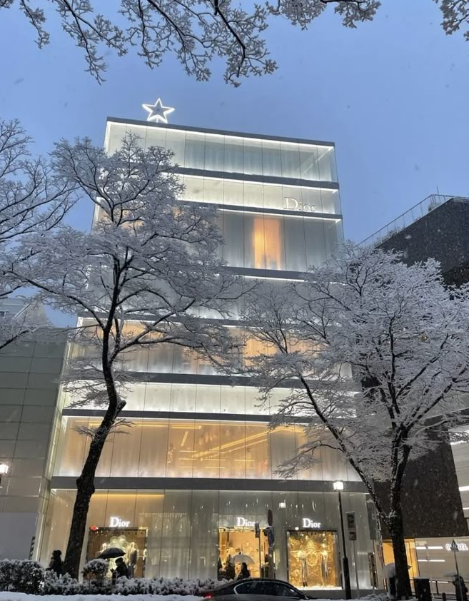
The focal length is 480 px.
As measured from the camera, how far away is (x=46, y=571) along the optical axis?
1249 centimetres

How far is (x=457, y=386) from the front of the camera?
16829 millimetres

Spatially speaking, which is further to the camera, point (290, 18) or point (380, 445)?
point (380, 445)

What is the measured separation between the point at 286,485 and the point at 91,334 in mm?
13557

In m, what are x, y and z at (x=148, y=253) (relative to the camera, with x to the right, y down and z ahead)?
(-2.63, -1.44, 14.58)

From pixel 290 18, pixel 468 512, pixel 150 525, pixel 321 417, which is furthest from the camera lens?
pixel 468 512

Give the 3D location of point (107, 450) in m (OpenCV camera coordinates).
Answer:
(-6.99, 8.21, 26.42)

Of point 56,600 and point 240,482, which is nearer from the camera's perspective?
point 56,600

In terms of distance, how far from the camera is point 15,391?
88.1 feet

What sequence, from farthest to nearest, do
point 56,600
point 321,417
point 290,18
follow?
point 321,417 > point 56,600 > point 290,18

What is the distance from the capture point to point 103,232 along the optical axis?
15.2 meters

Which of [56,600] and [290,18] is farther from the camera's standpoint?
[56,600]

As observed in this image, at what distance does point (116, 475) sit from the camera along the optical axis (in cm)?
2601

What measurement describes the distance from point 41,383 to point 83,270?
14.2 meters

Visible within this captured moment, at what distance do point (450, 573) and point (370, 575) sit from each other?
15.5 feet

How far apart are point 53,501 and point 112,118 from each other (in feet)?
85.1

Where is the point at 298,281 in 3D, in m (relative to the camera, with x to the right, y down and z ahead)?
(4.15, -1.23, 30.74)

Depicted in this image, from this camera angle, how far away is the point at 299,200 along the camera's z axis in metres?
34.5

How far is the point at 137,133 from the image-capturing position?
3441 cm

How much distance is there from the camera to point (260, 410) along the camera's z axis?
28418 millimetres

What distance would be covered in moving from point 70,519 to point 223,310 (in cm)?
1663

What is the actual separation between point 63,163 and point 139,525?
18.9 metres

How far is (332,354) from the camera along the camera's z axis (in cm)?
1774
